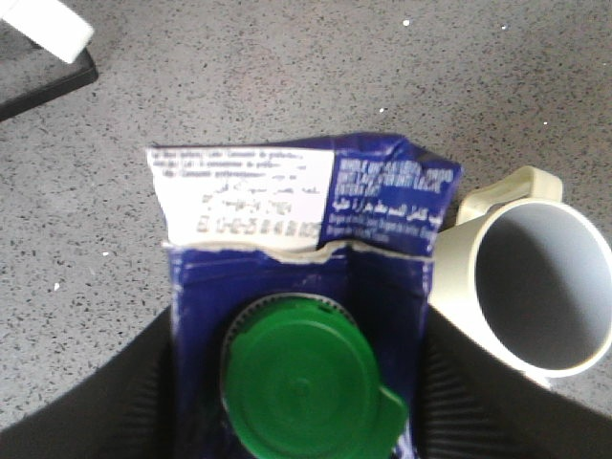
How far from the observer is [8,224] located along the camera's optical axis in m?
0.275

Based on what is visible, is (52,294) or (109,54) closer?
(52,294)

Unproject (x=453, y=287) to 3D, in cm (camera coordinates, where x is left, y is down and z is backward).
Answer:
(-7.1, 3.8, -22.8)

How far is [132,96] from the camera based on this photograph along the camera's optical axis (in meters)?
0.308

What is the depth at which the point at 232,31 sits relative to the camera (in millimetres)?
334

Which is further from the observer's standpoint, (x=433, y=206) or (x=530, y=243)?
(x=530, y=243)

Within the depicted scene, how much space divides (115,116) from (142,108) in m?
0.018

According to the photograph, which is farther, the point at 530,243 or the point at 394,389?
the point at 530,243

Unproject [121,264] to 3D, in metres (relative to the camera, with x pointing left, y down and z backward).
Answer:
(0.111, 0.033, -0.283)

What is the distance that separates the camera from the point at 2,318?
26.3 centimetres

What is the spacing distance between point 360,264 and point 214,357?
0.113 ft

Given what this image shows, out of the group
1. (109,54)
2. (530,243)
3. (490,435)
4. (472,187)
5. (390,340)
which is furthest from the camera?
(472,187)

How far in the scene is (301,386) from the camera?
85 mm

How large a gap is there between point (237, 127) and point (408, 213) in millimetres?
246

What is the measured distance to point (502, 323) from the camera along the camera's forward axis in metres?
0.289

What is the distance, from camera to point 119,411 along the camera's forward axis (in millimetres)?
70

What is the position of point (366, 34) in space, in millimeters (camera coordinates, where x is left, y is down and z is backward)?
(-46, -132, -359)

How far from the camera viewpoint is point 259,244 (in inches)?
3.53

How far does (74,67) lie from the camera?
0.969 feet

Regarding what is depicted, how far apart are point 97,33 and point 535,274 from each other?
314mm

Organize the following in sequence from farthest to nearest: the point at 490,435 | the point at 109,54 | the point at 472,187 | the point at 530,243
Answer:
the point at 472,187
the point at 109,54
the point at 530,243
the point at 490,435

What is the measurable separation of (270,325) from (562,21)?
0.419m

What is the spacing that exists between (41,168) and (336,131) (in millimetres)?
191
